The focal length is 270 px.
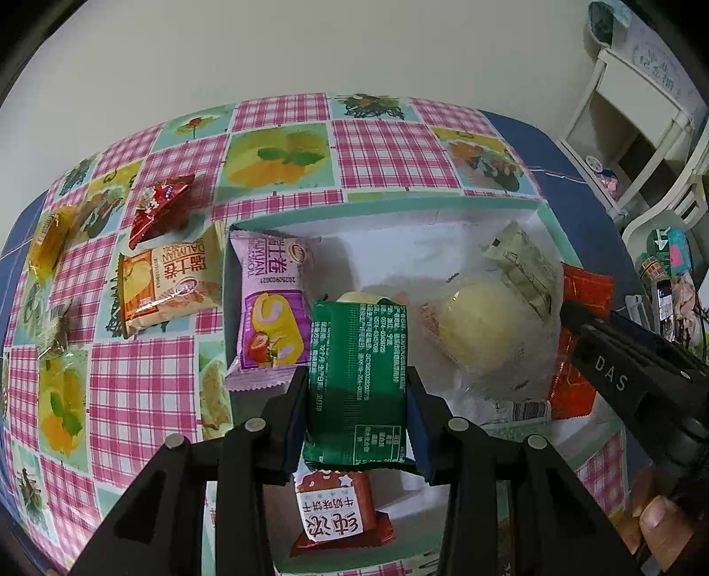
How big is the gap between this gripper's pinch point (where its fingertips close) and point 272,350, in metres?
0.042

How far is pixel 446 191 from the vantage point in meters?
0.238

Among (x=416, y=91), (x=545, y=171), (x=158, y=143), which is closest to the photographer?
(x=158, y=143)

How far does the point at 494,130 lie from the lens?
1.016ft

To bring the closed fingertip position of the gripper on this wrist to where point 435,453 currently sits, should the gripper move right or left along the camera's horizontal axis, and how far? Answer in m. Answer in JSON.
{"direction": "right", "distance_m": 0.025}

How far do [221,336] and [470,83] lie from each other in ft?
1.585

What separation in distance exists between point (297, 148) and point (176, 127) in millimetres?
205

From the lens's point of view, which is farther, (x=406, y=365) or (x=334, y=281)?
(x=334, y=281)

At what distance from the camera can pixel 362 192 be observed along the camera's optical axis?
22.9 cm

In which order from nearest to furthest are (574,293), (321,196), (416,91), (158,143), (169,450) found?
(169,450), (574,293), (321,196), (158,143), (416,91)

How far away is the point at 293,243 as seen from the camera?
0.165 metres

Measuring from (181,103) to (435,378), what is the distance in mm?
460

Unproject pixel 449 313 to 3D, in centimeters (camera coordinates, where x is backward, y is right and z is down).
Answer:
(-16.0, 5.9, 0.6)

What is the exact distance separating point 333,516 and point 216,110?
0.447 metres

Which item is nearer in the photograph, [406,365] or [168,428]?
[406,365]

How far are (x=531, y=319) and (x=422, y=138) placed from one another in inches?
9.41

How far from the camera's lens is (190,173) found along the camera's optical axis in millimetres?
227

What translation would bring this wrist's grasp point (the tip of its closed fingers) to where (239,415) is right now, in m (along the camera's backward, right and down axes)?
(-0.005, -0.064, 0.028)

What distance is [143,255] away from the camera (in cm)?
15.0

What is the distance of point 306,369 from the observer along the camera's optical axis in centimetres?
10.9

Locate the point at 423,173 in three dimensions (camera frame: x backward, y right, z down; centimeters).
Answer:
(-24.4, 7.1, -13.2)

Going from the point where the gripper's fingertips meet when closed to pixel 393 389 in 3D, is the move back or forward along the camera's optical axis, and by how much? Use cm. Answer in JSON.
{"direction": "back", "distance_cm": 2.8}

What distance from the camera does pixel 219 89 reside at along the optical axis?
25.6cm

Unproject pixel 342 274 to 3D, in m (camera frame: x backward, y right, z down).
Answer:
(-0.193, -0.007, -0.021)

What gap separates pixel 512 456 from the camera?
6.4 cm

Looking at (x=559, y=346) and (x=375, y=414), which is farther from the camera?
(x=559, y=346)

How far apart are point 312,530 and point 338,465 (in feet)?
0.195
